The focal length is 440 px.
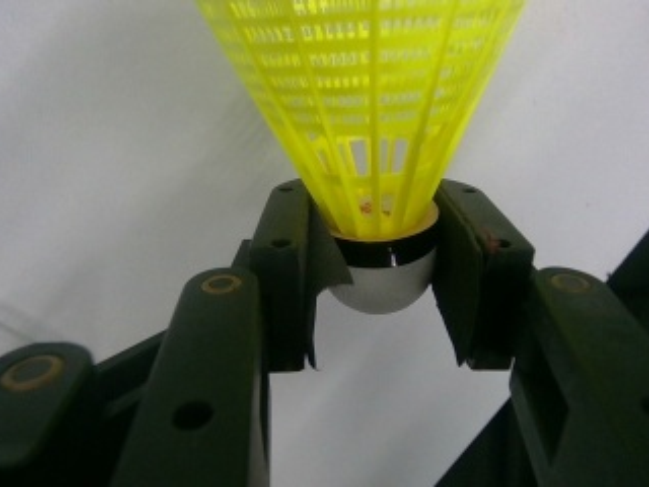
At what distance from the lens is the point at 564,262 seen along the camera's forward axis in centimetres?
16.0

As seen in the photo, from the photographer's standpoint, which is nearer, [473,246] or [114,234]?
[473,246]

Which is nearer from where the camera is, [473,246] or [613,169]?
[473,246]

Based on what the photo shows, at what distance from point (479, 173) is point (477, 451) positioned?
0.158 m

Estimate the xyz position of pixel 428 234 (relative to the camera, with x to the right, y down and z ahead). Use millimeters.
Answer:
(24, -2, 98)

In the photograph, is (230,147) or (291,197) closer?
(291,197)

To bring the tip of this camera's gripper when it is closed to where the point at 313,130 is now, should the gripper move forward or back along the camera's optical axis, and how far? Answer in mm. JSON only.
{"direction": "back", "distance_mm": 25}

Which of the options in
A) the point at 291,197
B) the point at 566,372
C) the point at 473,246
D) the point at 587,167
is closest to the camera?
the point at 566,372

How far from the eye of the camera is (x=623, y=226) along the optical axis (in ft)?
0.529

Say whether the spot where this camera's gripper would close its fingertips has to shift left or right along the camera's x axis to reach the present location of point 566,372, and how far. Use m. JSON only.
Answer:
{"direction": "right", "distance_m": 0.023}

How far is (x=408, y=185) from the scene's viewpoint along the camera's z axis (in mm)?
88

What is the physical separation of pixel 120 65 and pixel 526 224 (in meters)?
0.139

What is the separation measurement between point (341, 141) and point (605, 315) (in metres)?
0.053

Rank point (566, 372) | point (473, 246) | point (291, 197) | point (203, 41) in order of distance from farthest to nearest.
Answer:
point (203, 41), point (291, 197), point (473, 246), point (566, 372)

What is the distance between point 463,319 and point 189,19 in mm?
108

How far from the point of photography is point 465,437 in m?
0.170

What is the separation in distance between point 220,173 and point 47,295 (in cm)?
6.2

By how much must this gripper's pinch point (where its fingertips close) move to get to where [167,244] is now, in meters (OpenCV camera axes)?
(-0.059, 0.005, 0.030)

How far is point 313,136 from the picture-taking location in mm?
83

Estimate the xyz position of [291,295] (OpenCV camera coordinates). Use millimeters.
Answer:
(-6, 9, 81)

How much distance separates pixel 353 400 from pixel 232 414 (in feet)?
0.376

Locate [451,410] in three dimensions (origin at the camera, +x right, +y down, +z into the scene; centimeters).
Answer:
(4.9, 6.4, 16.6)

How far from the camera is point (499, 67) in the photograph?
5.55 inches

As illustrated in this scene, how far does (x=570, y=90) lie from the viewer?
146 millimetres

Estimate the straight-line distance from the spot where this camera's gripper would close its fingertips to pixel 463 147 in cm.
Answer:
5.9

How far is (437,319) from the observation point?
0.157m

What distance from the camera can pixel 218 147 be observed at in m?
0.133
